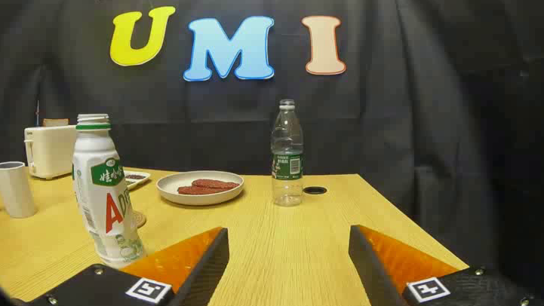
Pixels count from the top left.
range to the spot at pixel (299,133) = 471 mm
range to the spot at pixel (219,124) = 899 mm
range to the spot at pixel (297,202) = 483 mm
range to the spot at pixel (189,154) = 905 mm
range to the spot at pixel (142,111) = 876 mm
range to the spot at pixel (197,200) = 465 mm
